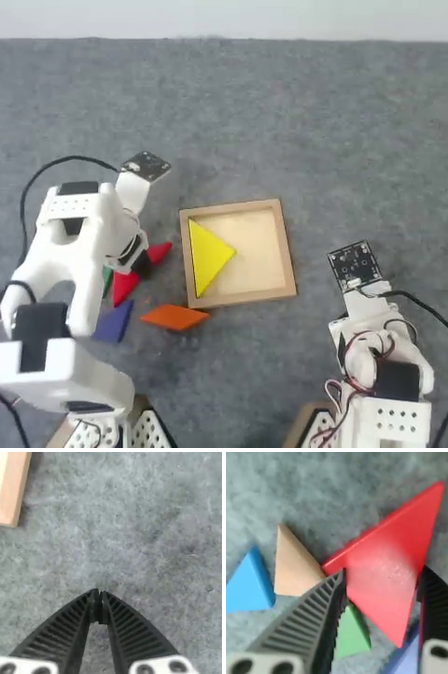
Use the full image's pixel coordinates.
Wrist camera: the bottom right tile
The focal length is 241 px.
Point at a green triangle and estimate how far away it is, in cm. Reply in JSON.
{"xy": [353, 636], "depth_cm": 13.1}
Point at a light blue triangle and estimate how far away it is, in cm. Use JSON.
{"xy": [245, 585], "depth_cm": 11.8}
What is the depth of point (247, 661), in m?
0.070
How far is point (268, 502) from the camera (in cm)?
10.4
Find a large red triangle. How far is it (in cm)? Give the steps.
Pixel: (387, 562)
Edges: (345, 544), (423, 565)
Apparent span = √((423 − 345)² + (565 − 544)²) = 81 px
Actual span ≈ 3.9 cm
Depth = focal length × actual span / apparent span = 241 × 3.9 / 81 = 11.6 cm
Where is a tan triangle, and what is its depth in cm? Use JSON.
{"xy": [291, 562], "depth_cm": 11.4}
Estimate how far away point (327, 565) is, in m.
0.118
